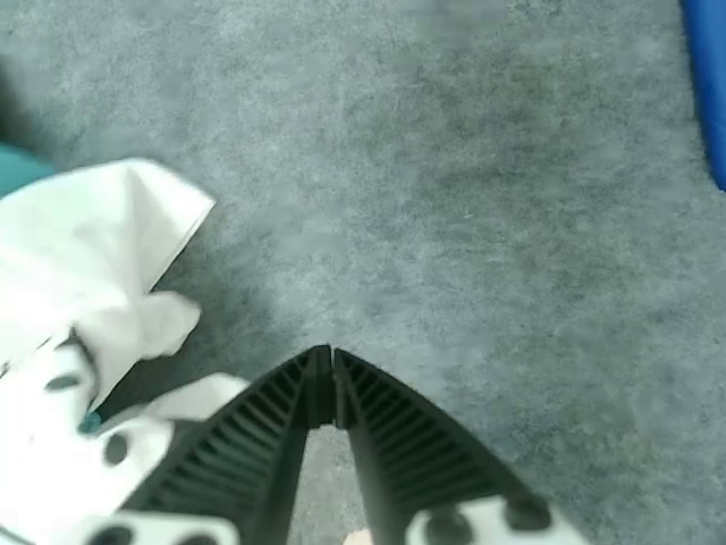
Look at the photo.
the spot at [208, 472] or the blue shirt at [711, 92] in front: the spot at [208, 472]
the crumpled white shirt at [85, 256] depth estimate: 19.8 cm
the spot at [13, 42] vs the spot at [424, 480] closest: the spot at [424, 480]
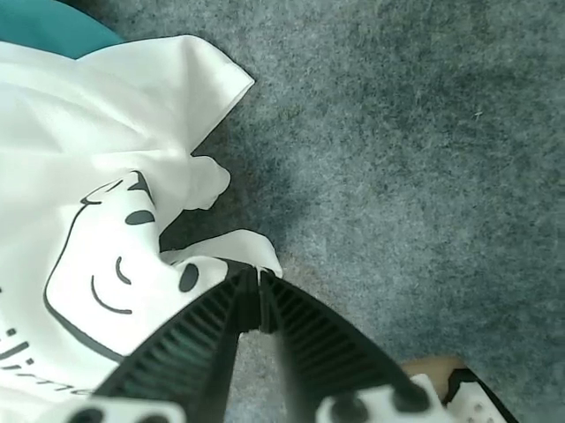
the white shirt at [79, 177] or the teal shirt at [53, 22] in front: the white shirt
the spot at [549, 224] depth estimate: 21.6 cm
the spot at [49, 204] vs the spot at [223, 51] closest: the spot at [49, 204]
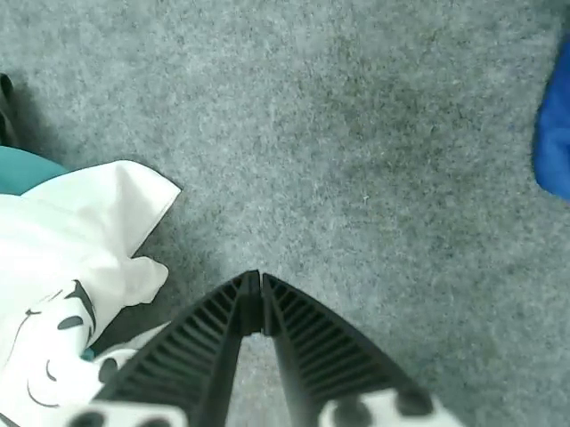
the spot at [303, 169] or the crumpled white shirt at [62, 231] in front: the crumpled white shirt at [62, 231]
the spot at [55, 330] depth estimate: 17.9 cm
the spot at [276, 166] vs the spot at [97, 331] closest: the spot at [97, 331]
